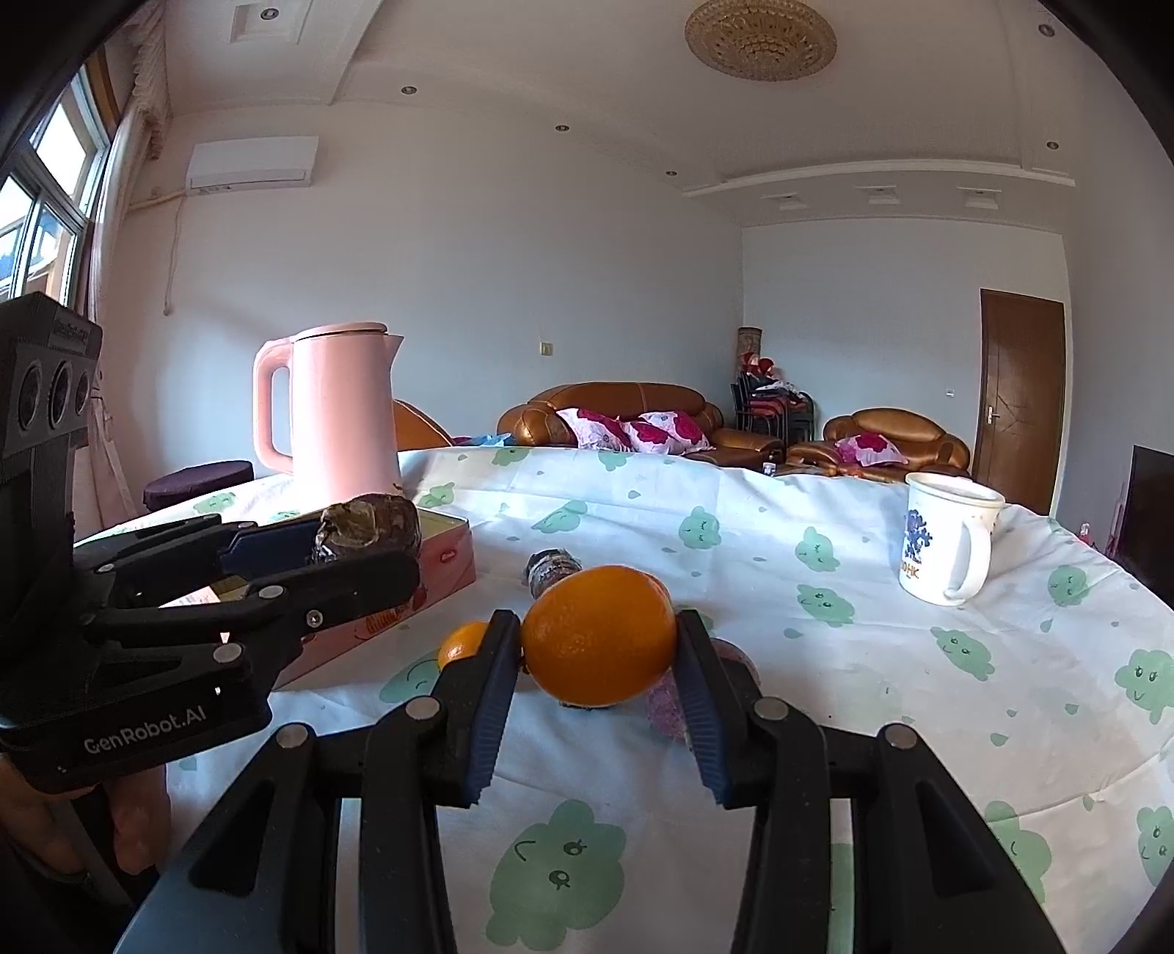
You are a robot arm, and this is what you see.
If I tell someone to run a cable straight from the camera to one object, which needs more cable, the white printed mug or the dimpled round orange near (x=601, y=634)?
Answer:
The white printed mug
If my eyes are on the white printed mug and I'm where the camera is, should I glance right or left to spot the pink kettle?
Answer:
Left
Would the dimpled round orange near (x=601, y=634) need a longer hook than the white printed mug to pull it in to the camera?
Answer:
No
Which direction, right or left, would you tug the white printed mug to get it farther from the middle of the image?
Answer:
Right
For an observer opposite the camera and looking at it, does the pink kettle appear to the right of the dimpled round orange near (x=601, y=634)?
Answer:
Yes
